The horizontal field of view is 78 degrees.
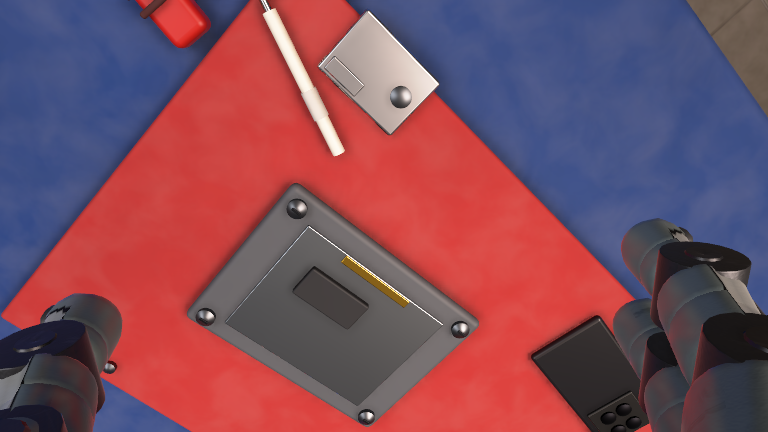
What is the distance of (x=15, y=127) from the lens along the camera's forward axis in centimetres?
36.6

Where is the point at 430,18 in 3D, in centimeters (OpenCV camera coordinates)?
(3.4, -14.6, 34.8)

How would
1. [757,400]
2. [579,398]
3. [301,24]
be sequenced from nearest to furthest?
[757,400]
[301,24]
[579,398]

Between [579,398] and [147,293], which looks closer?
[147,293]

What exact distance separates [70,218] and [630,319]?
0.427m

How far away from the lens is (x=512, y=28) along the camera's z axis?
0.353 m

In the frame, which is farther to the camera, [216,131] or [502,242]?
[502,242]

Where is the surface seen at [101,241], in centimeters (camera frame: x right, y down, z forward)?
(-23.4, 2.1, 39.1)

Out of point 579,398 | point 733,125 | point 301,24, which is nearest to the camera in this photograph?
point 301,24

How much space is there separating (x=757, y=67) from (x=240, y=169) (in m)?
1.338

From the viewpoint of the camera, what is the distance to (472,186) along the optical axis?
38.5cm

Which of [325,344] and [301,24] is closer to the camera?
[301,24]

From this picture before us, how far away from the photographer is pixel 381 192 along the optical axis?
38.4 centimetres

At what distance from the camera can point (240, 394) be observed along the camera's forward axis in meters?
0.456

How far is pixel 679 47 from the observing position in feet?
1.189

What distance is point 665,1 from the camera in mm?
350

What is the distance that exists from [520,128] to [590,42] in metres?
0.080

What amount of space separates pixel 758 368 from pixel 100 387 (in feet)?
0.404

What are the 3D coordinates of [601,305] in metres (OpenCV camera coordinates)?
(0.200, 0.082, 0.433)

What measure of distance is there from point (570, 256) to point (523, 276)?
1.72 inches

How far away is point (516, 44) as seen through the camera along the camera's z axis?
0.357 meters

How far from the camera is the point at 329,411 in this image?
0.469 meters

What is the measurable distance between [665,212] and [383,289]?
257 mm
